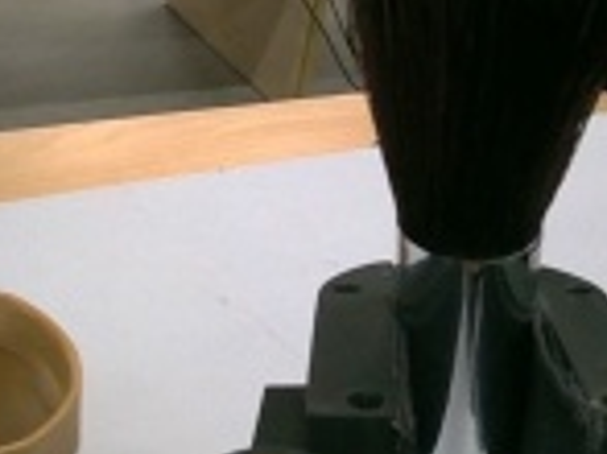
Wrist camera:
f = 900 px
Compared with the point at (39, 323), is the point at (229, 229) farther from the camera? Reply YES or NO. -> YES
At what distance from the camera does the point at (179, 385) appear? No need to be exact. Reply in plain English. -> The point at (179, 385) is at a depth of 0.35 m.
Can you tell if the point at (47, 200) is more than 0.75 m away from the camera? Reply YES or NO. -> NO
Tell me how far into the scene the point at (117, 295) sits, measured from the camera. No need to be exact. Reply in plain English. -> The point at (117, 295) is at a depth of 0.38 m.
The point at (179, 385) from the point at (117, 295), distance? No need to be exact. Reply in plain English. -> The straight-line distance between the point at (179, 385) and the point at (117, 295) is 0.06 m.
Could you tell me how far apart the point at (22, 253) and the point at (47, 290) really are? No need to be exact. Reply in plain English. -> The vector from the point at (22, 253) to the point at (47, 290) has a length of 0.03 m.
Determine the distance from the point at (39, 323) to the point at (47, 200). No need to be exact. Reply in plain English. -> The distance separating the point at (39, 323) and the point at (47, 200) is roughly 0.19 m.
